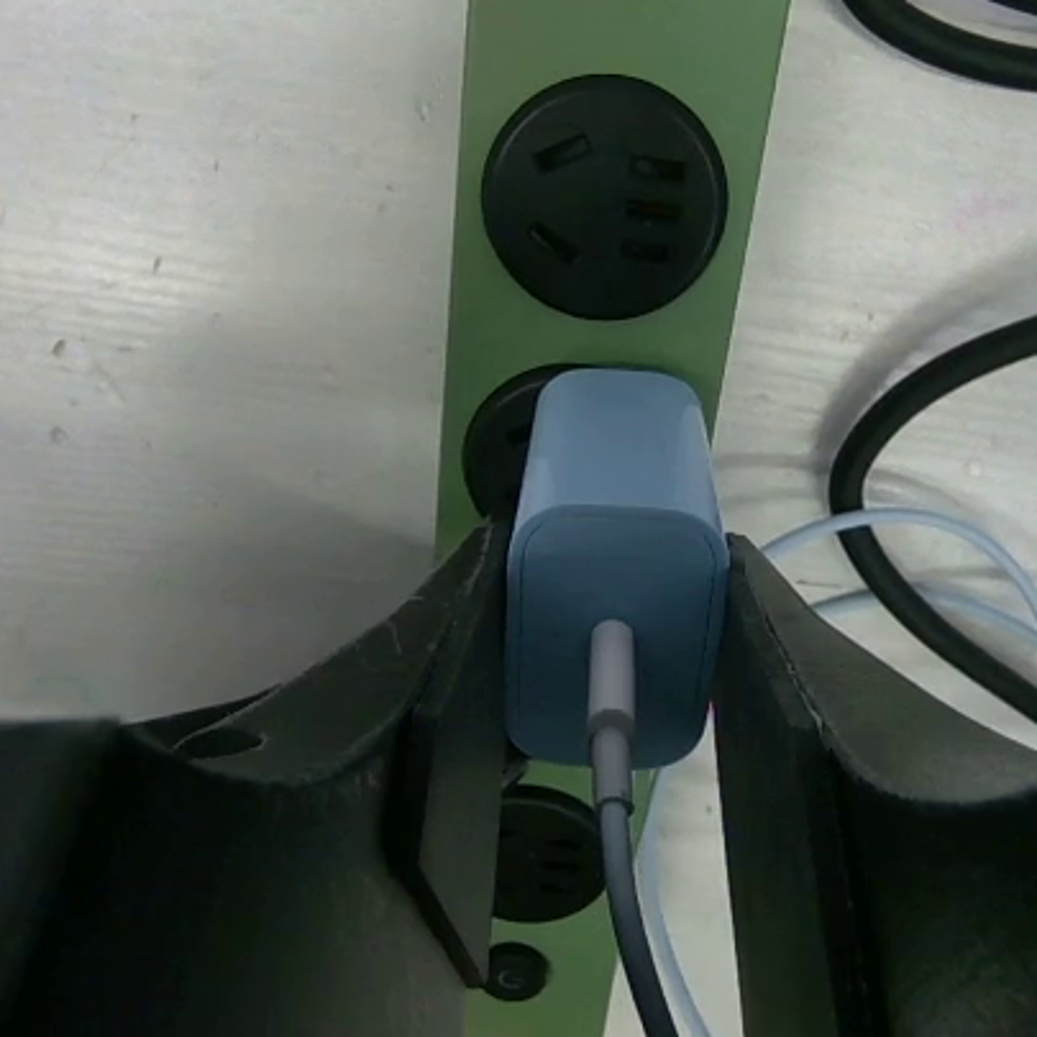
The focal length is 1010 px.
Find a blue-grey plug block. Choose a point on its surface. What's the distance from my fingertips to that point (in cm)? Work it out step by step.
Where the fingertips would meet: pixel (612, 560), depth ~ 14.9 cm
Blue-grey plug block: pixel (615, 538), depth ~ 12.7 cm
Ahead = object depth - fingertip depth = 12.7 - 14.9 = -2.2 cm
Right of the fingertips ~ 0.1 cm
Down from the fingertips ~ -0.5 cm
Total distance = sqrt(ahead**2 + right**2 + down**2) = sqrt((-2.2)**2 + 0.1**2 + (-0.5)**2) = 2.3 cm
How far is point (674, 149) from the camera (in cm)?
14.6
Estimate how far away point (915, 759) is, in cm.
6.8
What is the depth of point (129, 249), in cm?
18.4
